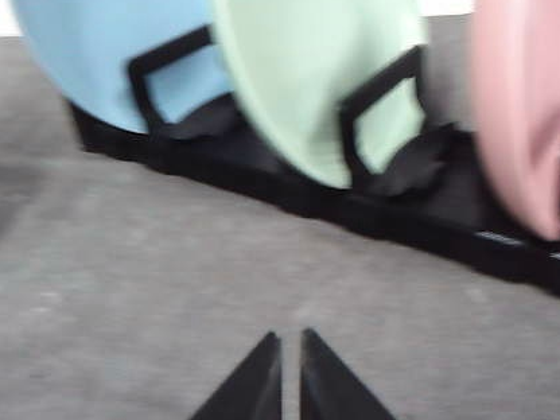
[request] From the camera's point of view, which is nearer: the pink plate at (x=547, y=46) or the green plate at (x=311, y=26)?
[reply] The pink plate is nearer.
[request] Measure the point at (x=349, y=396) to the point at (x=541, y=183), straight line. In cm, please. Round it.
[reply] Close to 23 centimetres.
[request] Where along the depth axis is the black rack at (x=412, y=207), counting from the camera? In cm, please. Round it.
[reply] Around 36 centimetres.
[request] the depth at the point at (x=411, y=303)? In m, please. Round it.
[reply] 0.30 metres, roughly.
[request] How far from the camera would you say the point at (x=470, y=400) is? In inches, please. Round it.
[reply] It's 10 inches away.
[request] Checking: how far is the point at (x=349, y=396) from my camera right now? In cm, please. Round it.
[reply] That's 10 centimetres.
